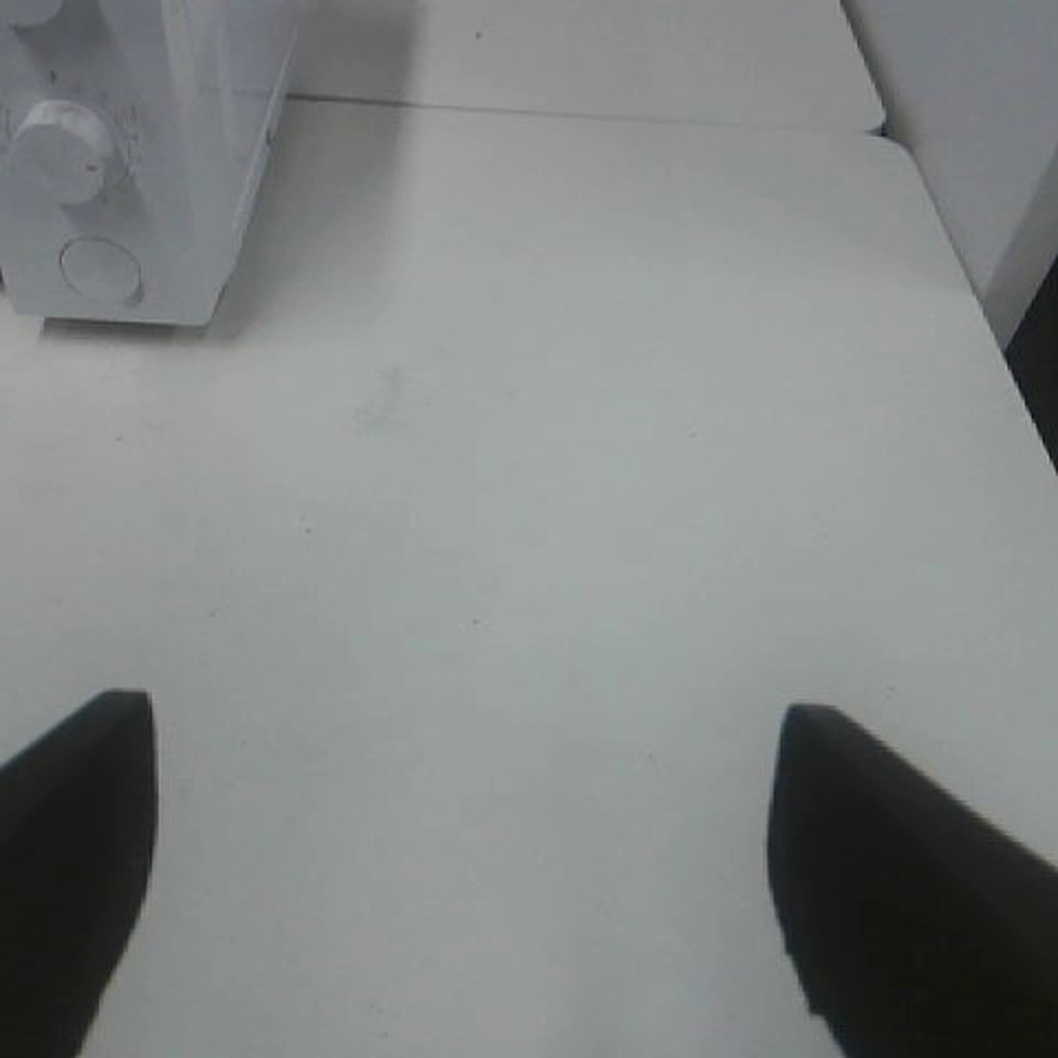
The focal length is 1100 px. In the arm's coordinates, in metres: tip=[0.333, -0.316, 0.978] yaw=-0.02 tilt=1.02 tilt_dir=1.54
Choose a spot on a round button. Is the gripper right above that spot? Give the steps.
Round button: pixel (102, 270)
Going straight down, the gripper lands: below the image
Offset right in the image ~ -0.157 m
Offset up in the image ~ 0.336 m
Image right, in the arm's axes = (cos(yaw), sin(yaw)) = (cos(-0.02), sin(-0.02)) = (1.000, -0.020)
Image up, in the arm's axes = (-sin(yaw), cos(yaw)) = (0.020, 1.000)
Move = offset right * image right + offset up * image up = -0.157 * (1.000, -0.020) + 0.336 * (0.020, 1.000) = (-0.150, 0.339) m
Goal = tip + move = (0.333, -0.316) + (-0.150, 0.339) = (0.183, 0.023) m
Distance to move = sqrt((-0.150)**2 + 0.339**2) = 0.371 m
Lined up (within 0.02 m)? 0.371 >= 0.02, so no
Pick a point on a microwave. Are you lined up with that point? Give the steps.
Microwave: pixel (67, 144)
Going straight down, the gripper lands: below the image
Offset right in the image ~ -0.153 m
Offset up in the image ~ 0.328 m
Image right, in the arm's axes = (cos(yaw), sin(yaw)) = (cos(-0.02), sin(-0.02)) = (1.000, -0.020)
Image up, in the arm's axes = (-sin(yaw), cos(yaw)) = (0.020, 1.000)
Move = offset right * image right + offset up * image up = -0.153 * (1.000, -0.020) + 0.328 * (0.020, 1.000) = (-0.146, 0.331) m
Goal = tip + move = (0.333, -0.316) + (-0.146, 0.331) = (0.187, 0.015) m
Distance to move = sqrt((-0.146)**2 + 0.331**2) = 0.362 m
Lined up (within 0.02 m)? 0.362 >= 0.02, so no
